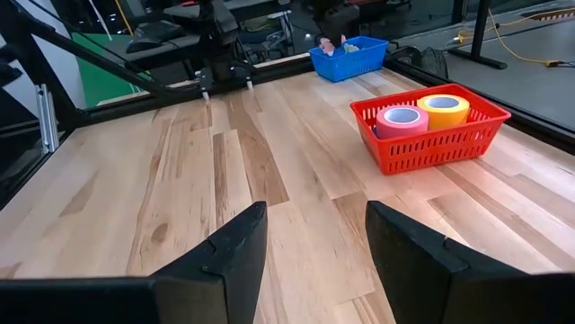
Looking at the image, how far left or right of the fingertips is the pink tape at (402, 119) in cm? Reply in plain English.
Just about 12.5 centimetres right.
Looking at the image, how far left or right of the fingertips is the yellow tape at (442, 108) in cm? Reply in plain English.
Just about 17.2 centimetres right.
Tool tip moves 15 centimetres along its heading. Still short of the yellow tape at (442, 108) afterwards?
Yes.
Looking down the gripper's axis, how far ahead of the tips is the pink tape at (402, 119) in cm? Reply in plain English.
Around 25.8 centimetres to go.
